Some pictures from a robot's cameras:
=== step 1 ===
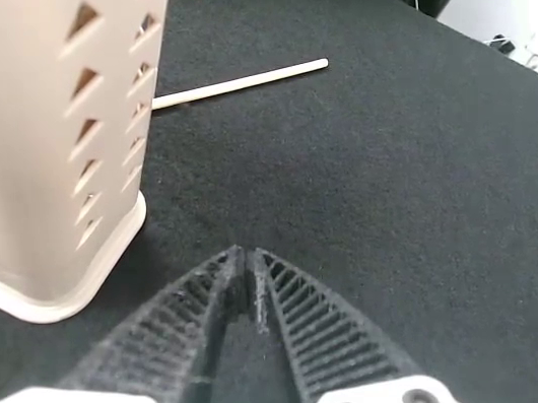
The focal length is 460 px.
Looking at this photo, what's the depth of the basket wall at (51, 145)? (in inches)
About 4.1 inches.

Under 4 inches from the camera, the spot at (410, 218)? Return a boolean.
False

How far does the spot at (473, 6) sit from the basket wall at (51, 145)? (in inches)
About 62.8 inches.

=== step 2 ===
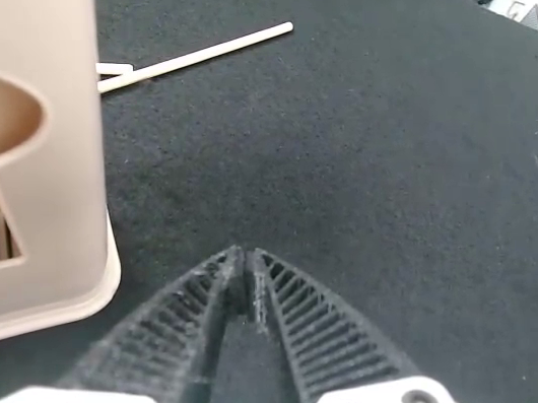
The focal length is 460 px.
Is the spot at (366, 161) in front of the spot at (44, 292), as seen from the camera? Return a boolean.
False

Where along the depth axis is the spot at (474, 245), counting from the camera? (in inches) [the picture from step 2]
About 9.3 inches.

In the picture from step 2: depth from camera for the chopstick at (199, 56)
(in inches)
About 10.4 inches.

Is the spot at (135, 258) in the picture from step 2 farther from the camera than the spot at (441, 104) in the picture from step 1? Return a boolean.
False

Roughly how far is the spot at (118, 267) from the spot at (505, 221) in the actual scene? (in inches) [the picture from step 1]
About 8.4 inches.

